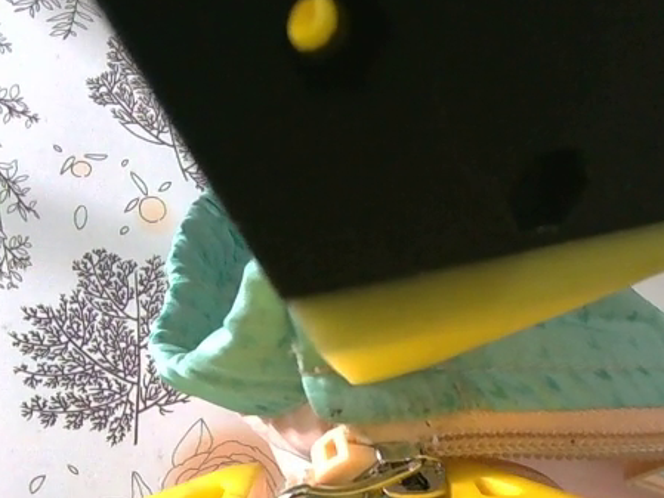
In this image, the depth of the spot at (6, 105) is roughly 7.4 in.
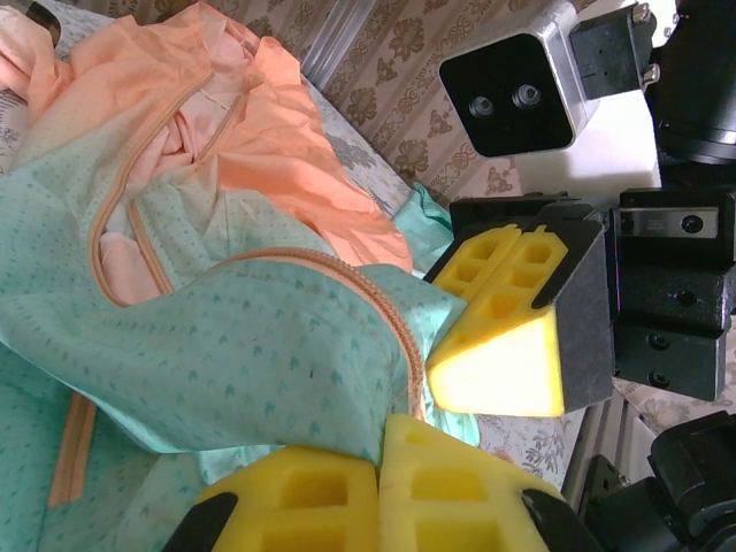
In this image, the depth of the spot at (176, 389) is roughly 3.7 in.
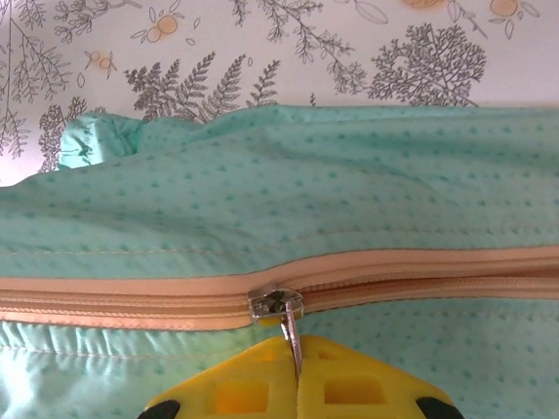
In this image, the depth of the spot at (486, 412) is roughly 5.0 in.
